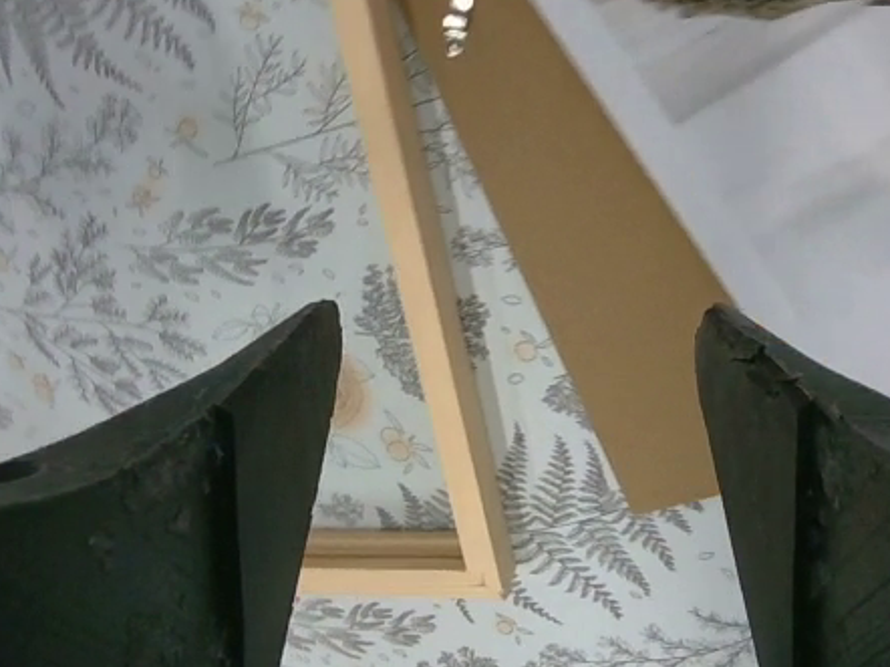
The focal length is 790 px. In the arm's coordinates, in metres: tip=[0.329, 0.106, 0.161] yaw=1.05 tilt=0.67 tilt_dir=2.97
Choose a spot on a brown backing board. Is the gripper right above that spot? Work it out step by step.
Brown backing board: at (621, 283)
Going straight down, the gripper lands at: (621, 175)
Gap right in the picture ≈ 0.001 m
Gap up in the picture ≈ -0.042 m
Picture right, in the arm's axes = (cos(yaw), sin(yaw)) = (cos(1.05), sin(1.05)) = (0.498, 0.867)
Picture up, in the arm's axes = (-sin(yaw), cos(yaw)) = (-0.867, 0.498)
Move = gap right × picture right + gap up × picture up = 0.001 × (0.498, 0.867) + (-0.042) × (-0.867, 0.498) = (0.037, -0.020) m
Target = tip + move = (0.329, 0.106) + (0.037, -0.020) = (0.366, 0.086) m
Length of the move = √(0.037² + (-0.020)²) = 0.042 m
Lined up (within 0.02 m)? 0.042 ≥ 0.02, so no
